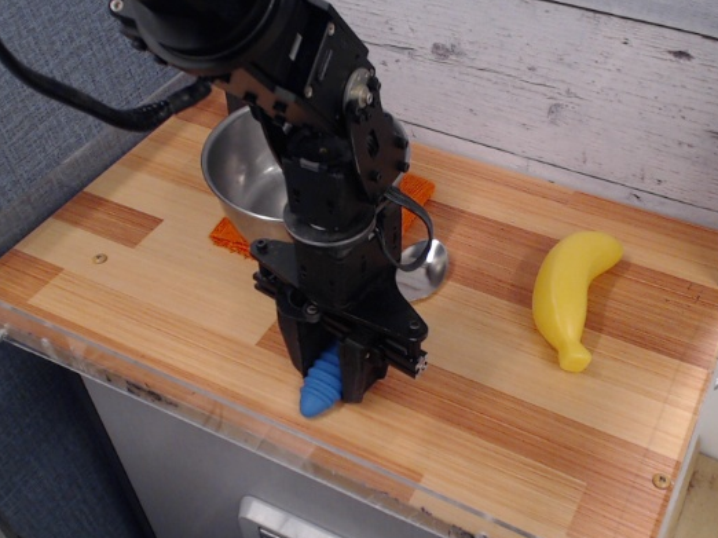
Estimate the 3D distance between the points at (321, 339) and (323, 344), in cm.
0.6
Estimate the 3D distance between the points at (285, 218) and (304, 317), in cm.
6.9
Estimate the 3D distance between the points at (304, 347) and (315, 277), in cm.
6.2
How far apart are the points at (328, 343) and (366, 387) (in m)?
0.049
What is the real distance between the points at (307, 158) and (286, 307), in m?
0.097
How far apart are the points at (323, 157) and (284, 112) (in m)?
0.039
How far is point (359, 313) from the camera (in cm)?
38.2
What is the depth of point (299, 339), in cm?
42.0
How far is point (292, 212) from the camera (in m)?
0.356
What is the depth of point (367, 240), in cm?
37.3
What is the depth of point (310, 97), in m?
0.279
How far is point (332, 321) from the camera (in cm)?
40.5
